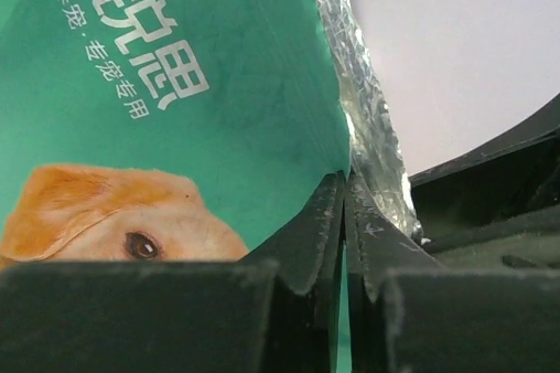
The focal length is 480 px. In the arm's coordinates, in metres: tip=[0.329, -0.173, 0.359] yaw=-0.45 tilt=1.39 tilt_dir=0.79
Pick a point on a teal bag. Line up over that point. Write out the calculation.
Teal bag: at (101, 31)
Going straight down, the gripper lands at: (342, 181)
Gap right in the picture ≈ -0.060 m
Gap up in the picture ≈ 0.035 m
Picture right, in the arm's axes = (cos(yaw), sin(yaw)) = (cos(-0.45), sin(-0.45)) = (0.900, -0.435)
Picture up, in the arm's axes = (-sin(yaw), cos(yaw)) = (0.435, 0.900)
Move = gap right × picture right + gap up × picture up = -0.060 × (0.900, -0.435) + 0.035 × (0.435, 0.900) = (-0.039, 0.058) m
Target = tip + move = (0.329, -0.173) + (-0.039, 0.058) = (0.290, -0.115) m
Length of the move = √((-0.039)² + 0.058²) = 0.070 m
Lined up before moving (within 0.02 m)? 0.070 ≥ 0.02, so no
